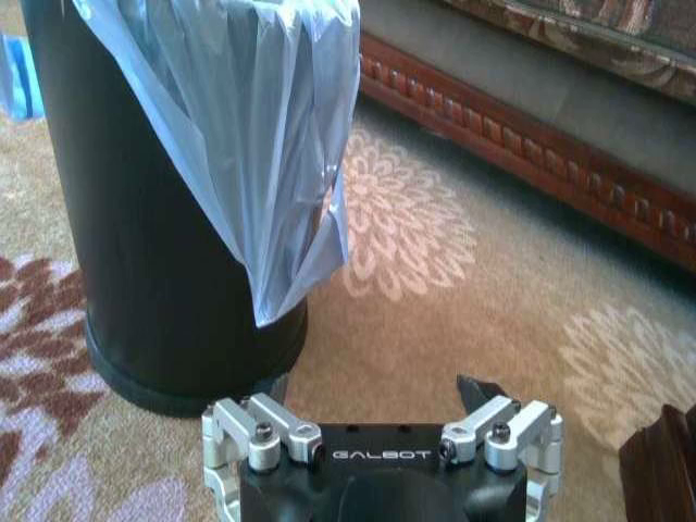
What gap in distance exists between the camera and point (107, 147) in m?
0.214

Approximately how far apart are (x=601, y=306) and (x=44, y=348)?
777 mm

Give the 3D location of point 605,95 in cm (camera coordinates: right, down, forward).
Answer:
(42.2, -21.3, 58.2)

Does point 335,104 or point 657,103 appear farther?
point 657,103

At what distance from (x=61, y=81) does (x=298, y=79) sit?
0.136 meters

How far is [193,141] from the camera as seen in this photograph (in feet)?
0.659

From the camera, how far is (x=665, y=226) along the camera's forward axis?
59.7 cm

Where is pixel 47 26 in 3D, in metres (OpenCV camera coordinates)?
(-0.165, -0.097, 0.190)

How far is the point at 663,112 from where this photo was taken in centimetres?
55.6

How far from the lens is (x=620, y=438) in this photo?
42.9 centimetres

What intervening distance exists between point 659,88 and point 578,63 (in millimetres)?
121

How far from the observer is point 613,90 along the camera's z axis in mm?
575

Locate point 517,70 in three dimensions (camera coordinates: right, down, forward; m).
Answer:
(0.295, -0.262, 0.625)

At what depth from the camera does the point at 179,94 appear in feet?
0.643

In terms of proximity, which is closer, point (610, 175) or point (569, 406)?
point (569, 406)

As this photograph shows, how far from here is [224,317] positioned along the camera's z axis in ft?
0.916

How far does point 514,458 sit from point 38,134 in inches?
27.34

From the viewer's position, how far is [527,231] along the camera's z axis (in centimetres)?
72.5

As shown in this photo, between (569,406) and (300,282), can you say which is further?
(569,406)

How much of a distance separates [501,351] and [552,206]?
0.489 m

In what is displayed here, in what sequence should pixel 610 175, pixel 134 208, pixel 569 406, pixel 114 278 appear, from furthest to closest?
pixel 610 175 > pixel 569 406 > pixel 114 278 > pixel 134 208

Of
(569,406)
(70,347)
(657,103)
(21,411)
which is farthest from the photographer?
(657,103)

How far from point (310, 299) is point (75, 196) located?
26.5cm
